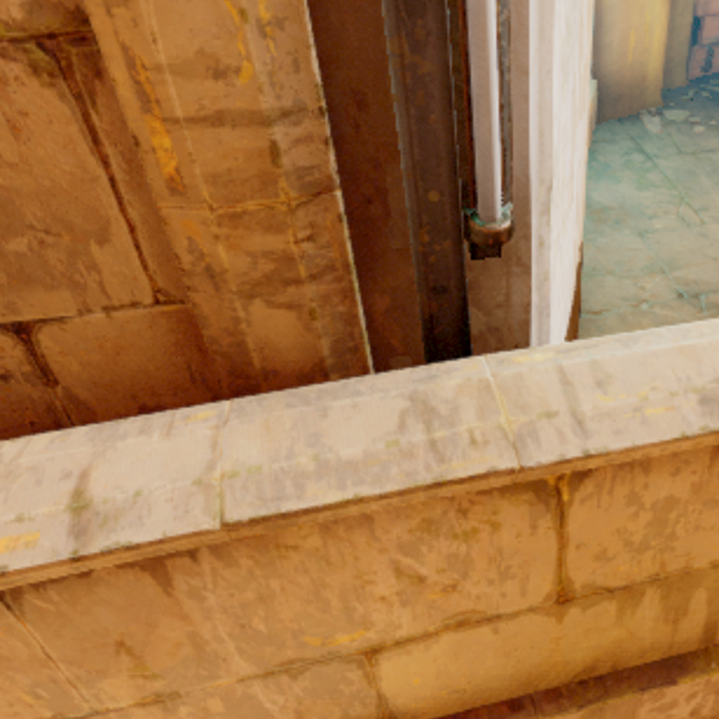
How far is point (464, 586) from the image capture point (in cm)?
186

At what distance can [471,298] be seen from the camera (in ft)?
6.99

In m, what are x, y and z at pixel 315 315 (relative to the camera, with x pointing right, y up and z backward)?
(-0.08, 0.10, -1.70)

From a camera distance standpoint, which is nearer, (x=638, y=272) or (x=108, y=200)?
(x=108, y=200)

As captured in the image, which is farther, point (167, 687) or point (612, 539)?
point (167, 687)

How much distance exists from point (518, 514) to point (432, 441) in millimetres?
311

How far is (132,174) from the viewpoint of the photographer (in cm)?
160

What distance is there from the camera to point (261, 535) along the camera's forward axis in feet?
5.38

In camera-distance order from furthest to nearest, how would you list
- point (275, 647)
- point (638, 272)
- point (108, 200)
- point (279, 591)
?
1. point (638, 272)
2. point (275, 647)
3. point (279, 591)
4. point (108, 200)

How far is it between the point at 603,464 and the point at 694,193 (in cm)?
327

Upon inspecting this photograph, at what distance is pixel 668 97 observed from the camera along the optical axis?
5.22 m

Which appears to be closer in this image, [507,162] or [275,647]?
[507,162]

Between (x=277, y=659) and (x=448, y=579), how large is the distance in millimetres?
463

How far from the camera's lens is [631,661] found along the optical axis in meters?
2.24

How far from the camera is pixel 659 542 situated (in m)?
1.84

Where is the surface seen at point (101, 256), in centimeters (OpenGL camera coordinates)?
(-53, 23, -174)

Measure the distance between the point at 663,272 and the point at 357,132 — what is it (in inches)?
97.0

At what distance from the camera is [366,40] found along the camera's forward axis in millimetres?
1652

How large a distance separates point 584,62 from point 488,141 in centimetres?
104

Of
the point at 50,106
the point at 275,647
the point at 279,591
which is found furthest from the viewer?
the point at 275,647

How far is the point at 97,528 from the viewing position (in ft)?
5.15

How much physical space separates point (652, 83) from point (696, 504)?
4.18 m

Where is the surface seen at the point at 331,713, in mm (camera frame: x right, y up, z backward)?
(-51, -946, -2173)
